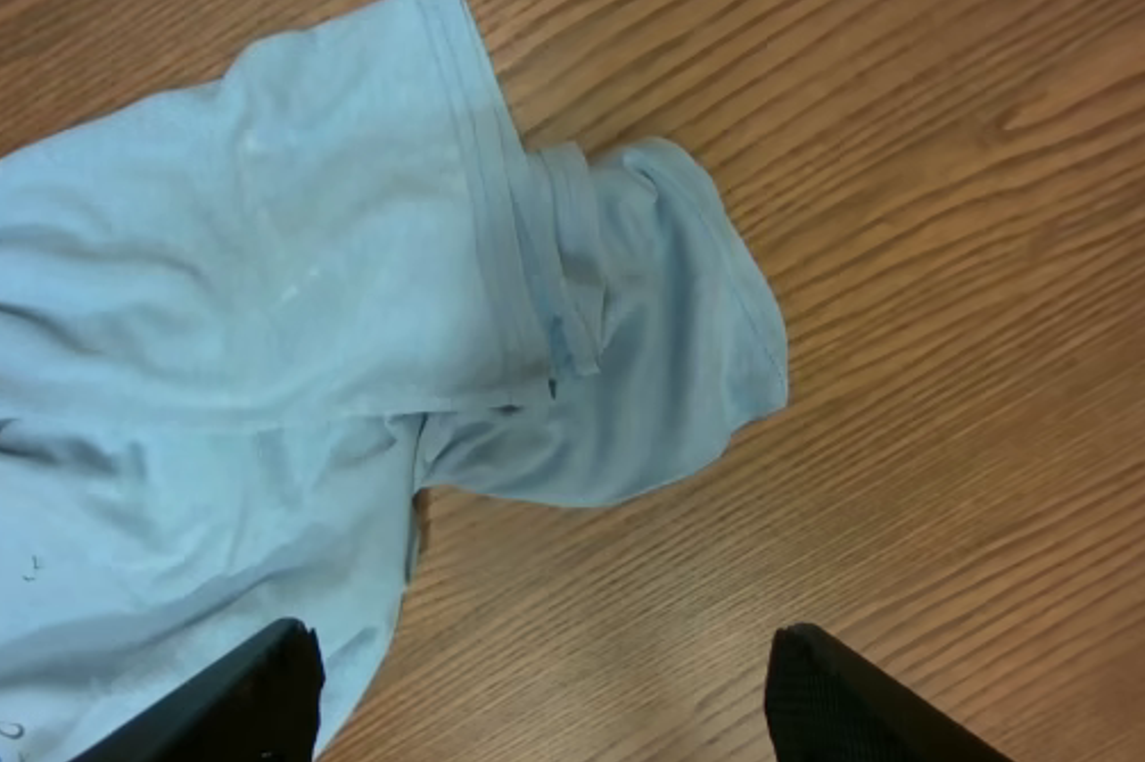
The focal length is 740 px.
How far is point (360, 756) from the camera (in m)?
0.33
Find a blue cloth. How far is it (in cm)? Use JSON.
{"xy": [267, 310], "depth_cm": 29.0}
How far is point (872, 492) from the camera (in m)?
0.32
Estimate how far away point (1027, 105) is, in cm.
28.8
